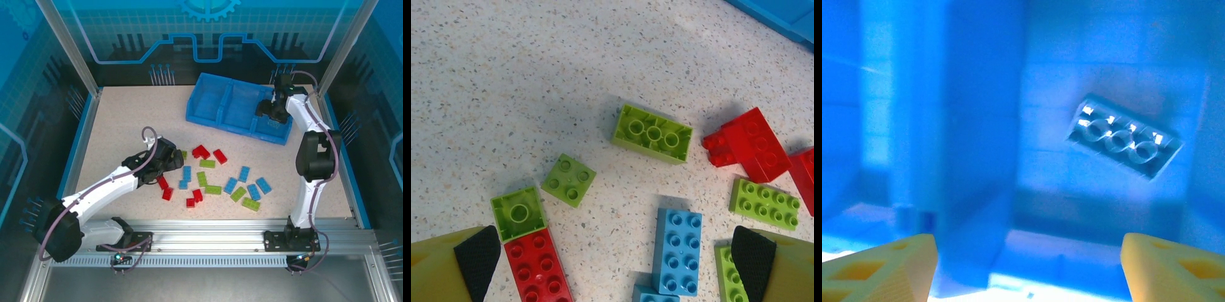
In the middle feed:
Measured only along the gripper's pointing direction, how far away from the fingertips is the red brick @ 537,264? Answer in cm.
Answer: ~4.9 cm
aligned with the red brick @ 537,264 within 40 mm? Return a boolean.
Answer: False
